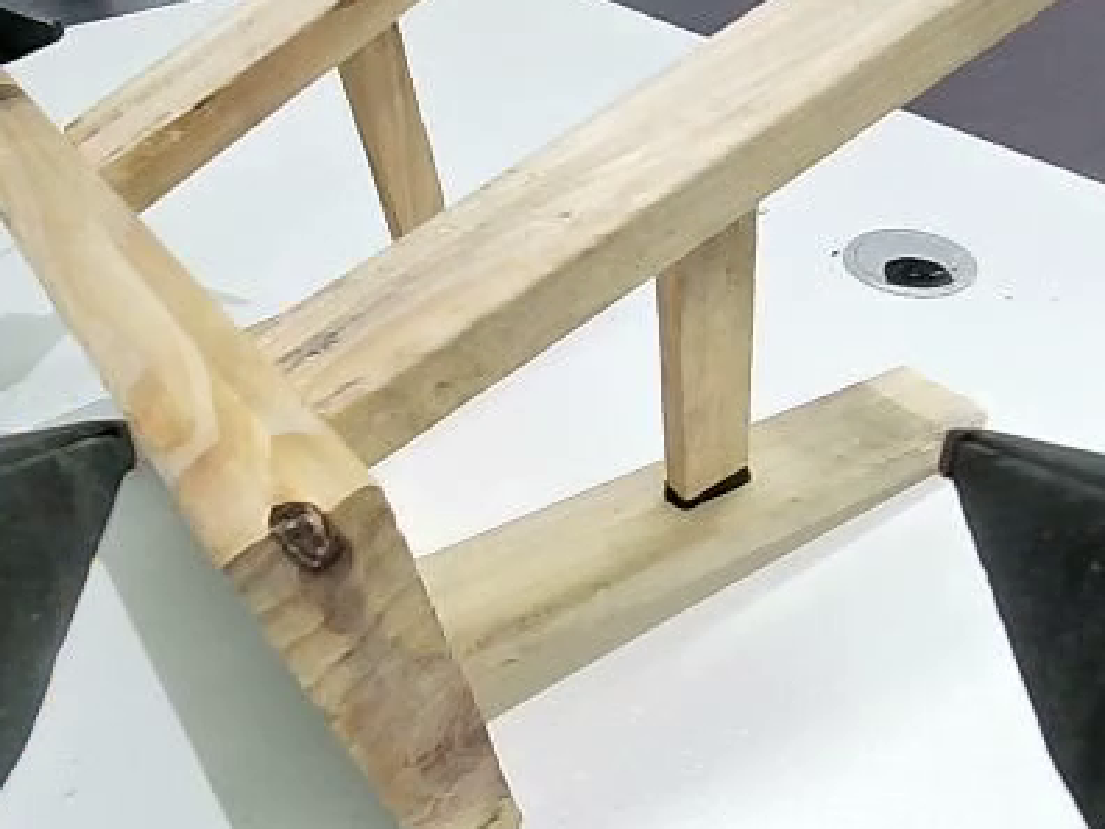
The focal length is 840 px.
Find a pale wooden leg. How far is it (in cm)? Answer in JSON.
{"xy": [704, 291], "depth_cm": 19.8}
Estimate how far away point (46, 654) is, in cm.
8.3
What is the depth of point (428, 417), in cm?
13.6
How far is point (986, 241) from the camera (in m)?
0.37
